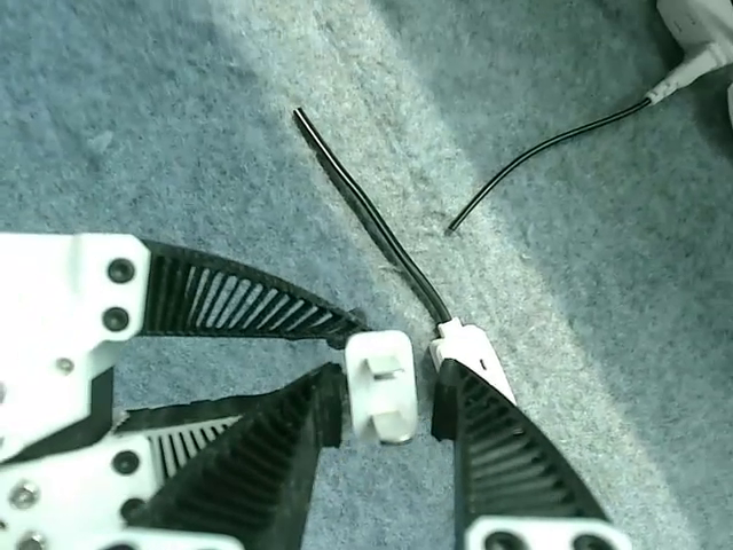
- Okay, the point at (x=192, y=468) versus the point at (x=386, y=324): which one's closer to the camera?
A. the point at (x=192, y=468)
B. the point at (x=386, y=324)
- A.
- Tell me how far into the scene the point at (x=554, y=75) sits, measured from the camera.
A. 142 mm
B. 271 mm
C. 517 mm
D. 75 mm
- B.
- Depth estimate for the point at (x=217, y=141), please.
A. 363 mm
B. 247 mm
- B.
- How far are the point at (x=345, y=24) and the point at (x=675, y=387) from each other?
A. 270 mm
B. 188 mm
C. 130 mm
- A.
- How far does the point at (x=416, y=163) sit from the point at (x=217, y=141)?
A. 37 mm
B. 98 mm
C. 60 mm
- B.
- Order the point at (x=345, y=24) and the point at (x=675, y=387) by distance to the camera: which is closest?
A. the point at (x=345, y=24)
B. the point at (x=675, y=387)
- A.
